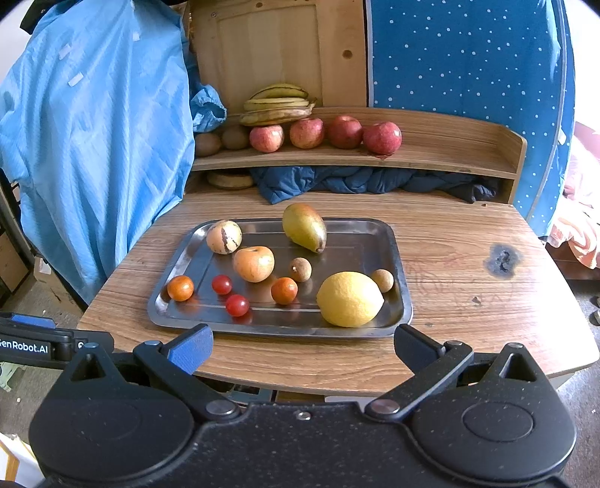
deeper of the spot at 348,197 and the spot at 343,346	the spot at 348,197
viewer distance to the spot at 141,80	36.7cm
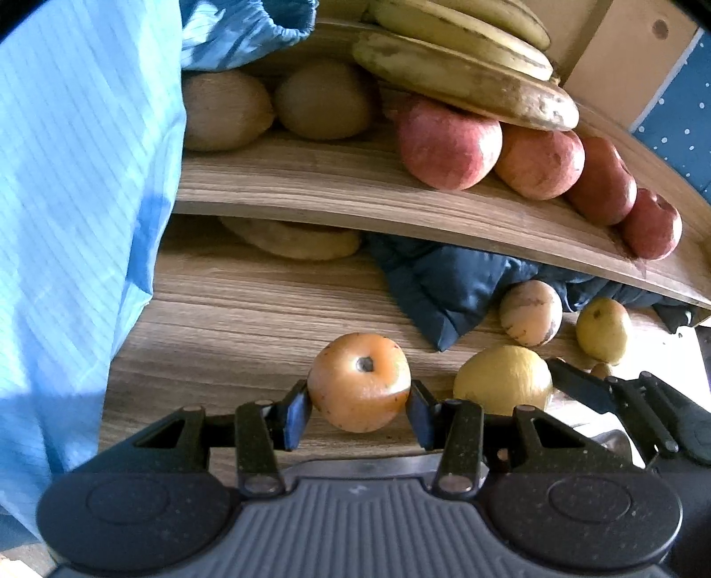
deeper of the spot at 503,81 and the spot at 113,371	the spot at 113,371
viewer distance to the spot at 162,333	18.2cm
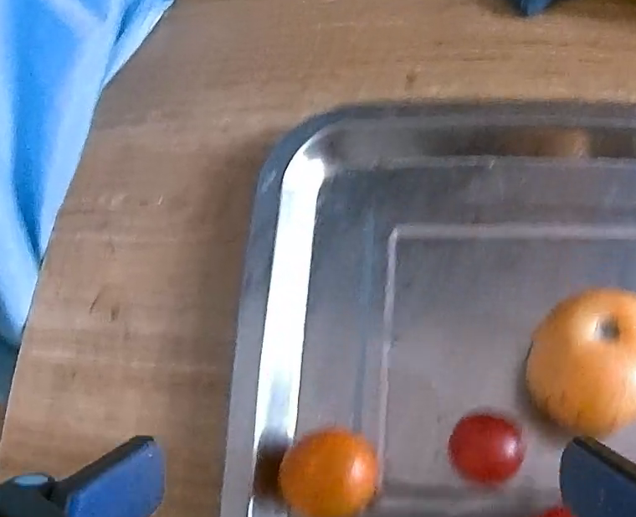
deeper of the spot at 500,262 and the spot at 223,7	the spot at 223,7
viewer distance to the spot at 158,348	24.8cm
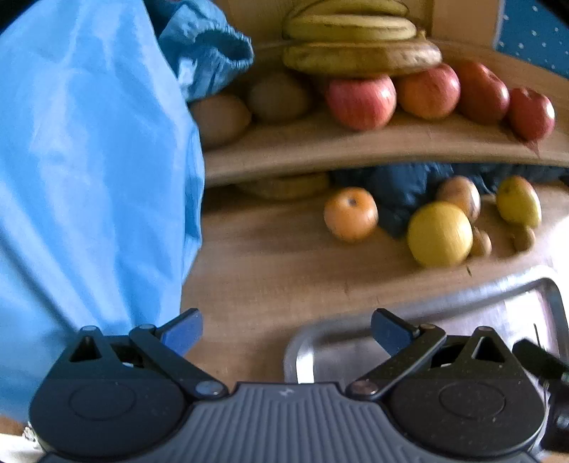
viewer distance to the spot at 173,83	16.2cm
